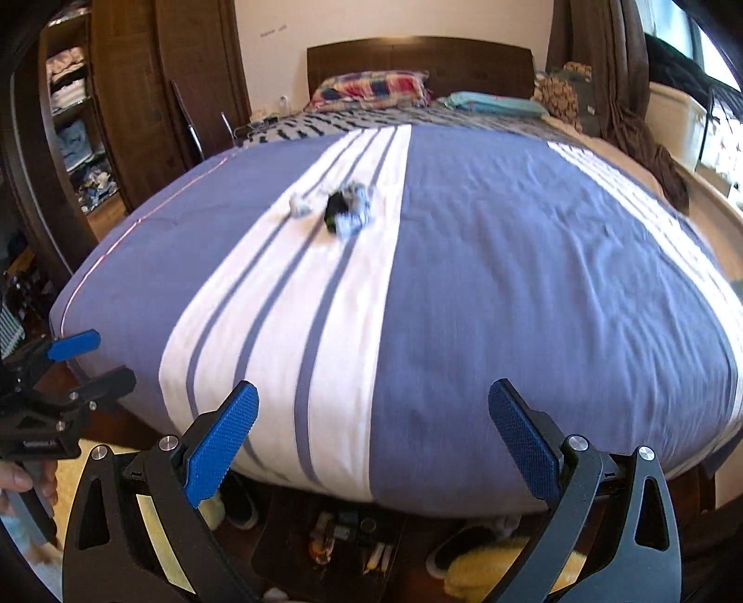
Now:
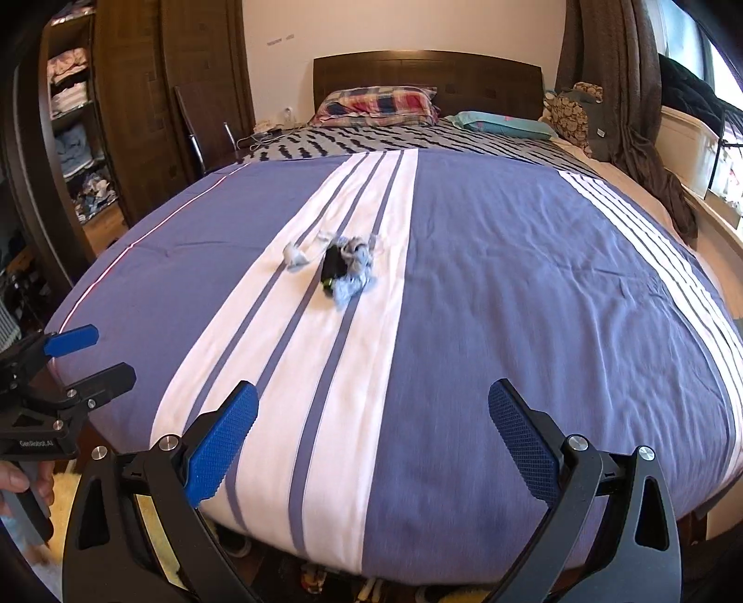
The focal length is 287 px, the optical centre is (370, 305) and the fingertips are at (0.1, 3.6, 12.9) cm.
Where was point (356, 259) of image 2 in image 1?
[356, 199]
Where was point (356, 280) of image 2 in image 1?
[357, 218]
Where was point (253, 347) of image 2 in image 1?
[262, 276]
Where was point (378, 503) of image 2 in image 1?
[384, 389]
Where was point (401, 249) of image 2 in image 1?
[397, 197]
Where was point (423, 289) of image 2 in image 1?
[417, 223]
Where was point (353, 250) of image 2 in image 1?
[353, 190]
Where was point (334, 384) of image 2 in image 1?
[338, 292]
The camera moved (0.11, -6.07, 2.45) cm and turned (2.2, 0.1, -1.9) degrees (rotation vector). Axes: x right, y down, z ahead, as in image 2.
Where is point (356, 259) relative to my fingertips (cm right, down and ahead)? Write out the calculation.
Same point in image 1: (356, 199)
Lens distortion: too large to triangulate
Depth by eye ≈ 27.8 cm
Right of the camera = (x − centre x) × depth ÷ focal length = (356 − 370) × 27.8 ÷ 287 = -1.4 cm
Down from the camera = (y − centre y) × depth ÷ focal length = (259 − 305) × 27.8 ÷ 287 = -4.5 cm
From the fingertips = (right, down, depth) − fingertips = (-1.4, -4.5, 27.8) − (0.1, 3.6, 12.9) = (-1.5, -8.1, 14.9) cm
Would the fingertips close on that exact spot? no
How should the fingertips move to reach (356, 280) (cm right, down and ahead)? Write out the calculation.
Same point in image 1: (357, 218)
Lens distortion: too large to triangulate
Depth by eye ≈ 28.8 cm
Right of the camera = (x − centre x) × depth ÷ focal length = (356 − 370) × 28.8 ÷ 287 = -1.4 cm
Down from the camera = (y − centre y) × depth ÷ focal length = (280 − 305) × 28.8 ÷ 287 = -2.5 cm
From the fingertips = (right, down, depth) − fingertips = (-1.4, -2.5, 28.8) − (0.1, 3.6, 12.9) = (-1.5, -6.1, 15.9) cm
Would the fingertips close on that exact spot? no
